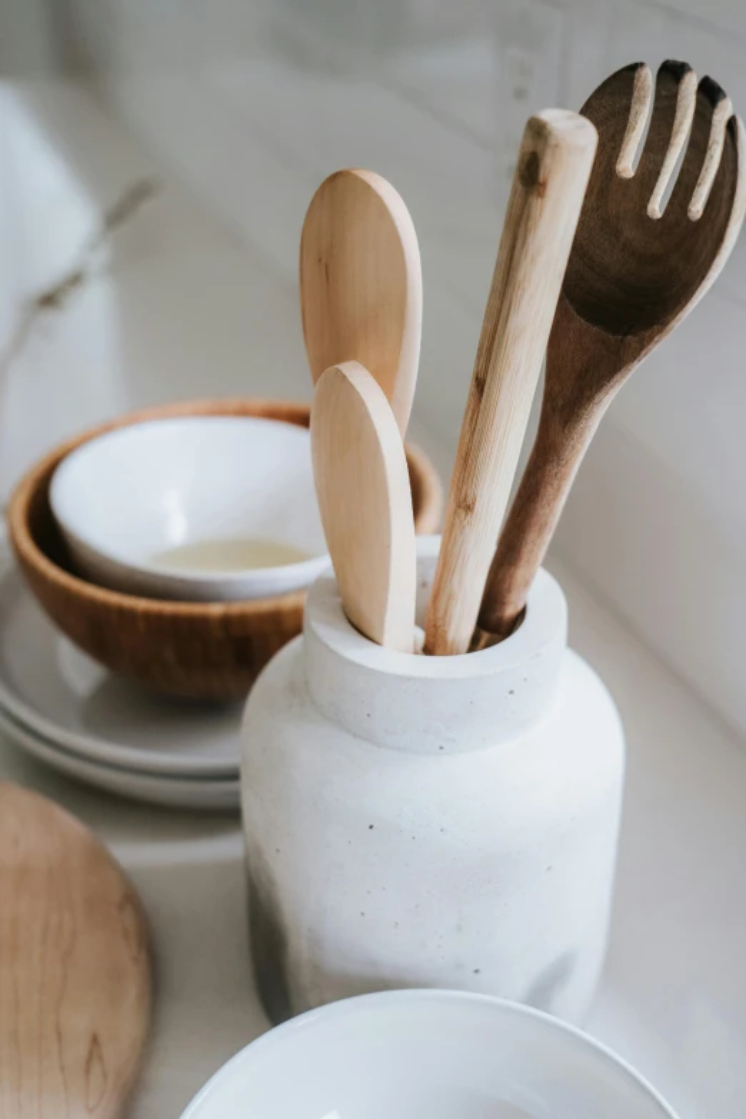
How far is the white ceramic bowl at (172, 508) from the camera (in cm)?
59.3
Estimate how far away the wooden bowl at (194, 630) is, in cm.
46.7
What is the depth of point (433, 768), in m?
0.341
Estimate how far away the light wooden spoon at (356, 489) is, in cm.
31.1
